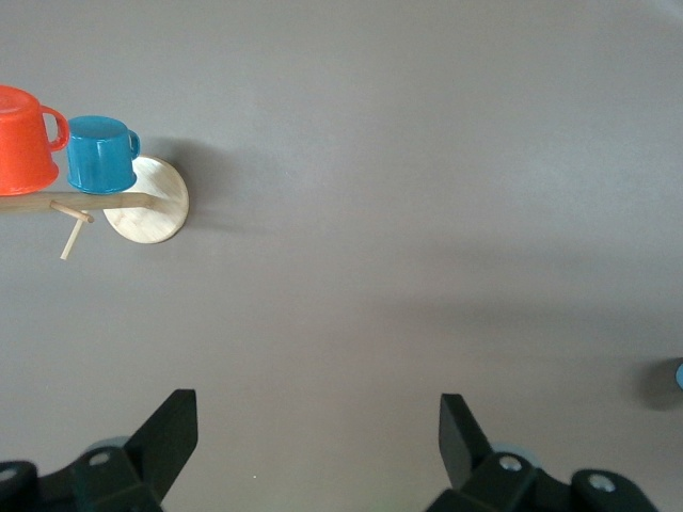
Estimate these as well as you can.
Prompt: Point to the orange mug.
Response: <25, 140>

Prompt: What distance is the point at <297, 417> from the camera at? In centimeters, please.
Response: 67

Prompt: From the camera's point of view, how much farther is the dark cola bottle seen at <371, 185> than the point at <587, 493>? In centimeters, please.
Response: Not in the image.

